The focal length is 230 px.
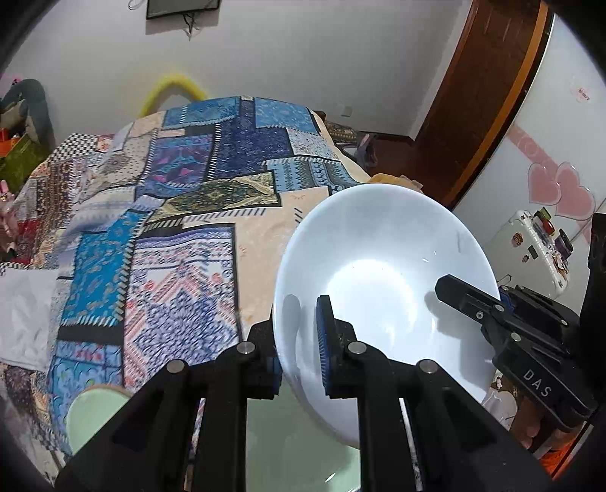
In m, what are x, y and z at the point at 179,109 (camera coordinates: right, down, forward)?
(-0.411, -0.448, 0.593)

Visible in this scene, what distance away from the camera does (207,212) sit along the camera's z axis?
0.351 metres

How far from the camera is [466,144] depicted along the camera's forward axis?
1457 millimetres

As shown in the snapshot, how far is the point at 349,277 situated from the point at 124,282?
31.7 cm

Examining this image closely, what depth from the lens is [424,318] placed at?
0.145 m

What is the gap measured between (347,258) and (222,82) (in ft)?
4.854

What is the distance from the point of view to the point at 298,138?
57.8 cm

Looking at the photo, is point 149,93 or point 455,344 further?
point 149,93

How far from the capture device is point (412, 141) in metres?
2.055

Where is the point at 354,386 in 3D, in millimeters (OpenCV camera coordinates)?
(16, 45, 63)

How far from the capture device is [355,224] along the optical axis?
0.136m

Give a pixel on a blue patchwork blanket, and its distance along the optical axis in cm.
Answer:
(182, 212), 35.6 cm

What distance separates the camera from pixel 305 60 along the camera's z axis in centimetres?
116.3

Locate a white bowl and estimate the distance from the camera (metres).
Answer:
(383, 273), 0.150 metres

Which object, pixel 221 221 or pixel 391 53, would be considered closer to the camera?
pixel 221 221

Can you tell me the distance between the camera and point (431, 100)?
5.383 feet

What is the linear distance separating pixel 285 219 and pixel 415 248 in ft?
0.805

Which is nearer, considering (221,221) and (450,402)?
(450,402)

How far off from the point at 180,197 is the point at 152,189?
91 millimetres
